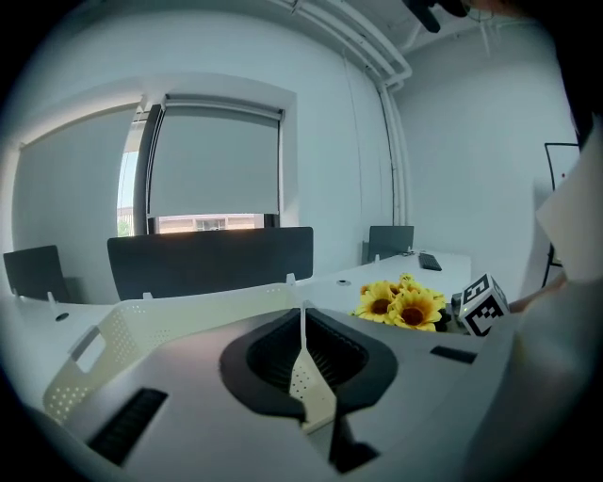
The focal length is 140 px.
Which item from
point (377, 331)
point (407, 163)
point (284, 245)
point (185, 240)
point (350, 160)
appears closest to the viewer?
point (377, 331)

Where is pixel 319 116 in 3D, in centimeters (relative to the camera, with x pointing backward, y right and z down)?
(-67.4, 11.0, -73.1)

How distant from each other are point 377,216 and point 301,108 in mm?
920

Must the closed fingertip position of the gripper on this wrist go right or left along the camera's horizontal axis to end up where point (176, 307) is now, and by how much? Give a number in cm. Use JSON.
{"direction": "left", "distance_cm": 23.7}

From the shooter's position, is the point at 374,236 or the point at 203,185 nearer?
the point at 203,185

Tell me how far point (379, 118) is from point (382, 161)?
19.69 inches

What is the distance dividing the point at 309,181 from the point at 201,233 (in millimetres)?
532

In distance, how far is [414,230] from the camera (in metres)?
1.25

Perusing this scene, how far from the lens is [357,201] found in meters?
0.90

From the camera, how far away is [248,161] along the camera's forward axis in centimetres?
69.4

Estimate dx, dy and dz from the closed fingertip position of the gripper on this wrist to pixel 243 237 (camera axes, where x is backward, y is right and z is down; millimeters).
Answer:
(-363, -207, -64)

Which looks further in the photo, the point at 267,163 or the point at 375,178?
the point at 375,178

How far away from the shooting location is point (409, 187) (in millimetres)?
1163

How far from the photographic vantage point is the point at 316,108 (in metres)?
0.66

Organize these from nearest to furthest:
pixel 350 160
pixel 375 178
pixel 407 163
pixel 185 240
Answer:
pixel 185 240
pixel 350 160
pixel 375 178
pixel 407 163

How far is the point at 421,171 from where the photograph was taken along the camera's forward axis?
3.659 ft

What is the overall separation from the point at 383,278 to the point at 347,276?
0.614 ft

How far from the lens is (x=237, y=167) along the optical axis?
67.0cm

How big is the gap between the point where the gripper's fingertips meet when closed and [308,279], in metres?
0.58

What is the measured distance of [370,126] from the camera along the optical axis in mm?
948

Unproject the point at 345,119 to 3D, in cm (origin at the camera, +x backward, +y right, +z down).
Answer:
(-78.3, 30.6, -84.3)

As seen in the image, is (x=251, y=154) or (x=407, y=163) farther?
(x=407, y=163)

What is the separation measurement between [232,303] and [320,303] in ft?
1.00

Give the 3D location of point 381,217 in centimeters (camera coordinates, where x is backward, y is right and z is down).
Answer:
(-108.8, 66.6, -19.1)

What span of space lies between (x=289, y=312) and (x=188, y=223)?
2.698ft

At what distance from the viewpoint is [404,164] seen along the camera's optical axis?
3.723 ft

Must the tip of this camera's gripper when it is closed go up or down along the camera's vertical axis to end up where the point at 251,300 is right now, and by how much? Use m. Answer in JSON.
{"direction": "down", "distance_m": 0.068}
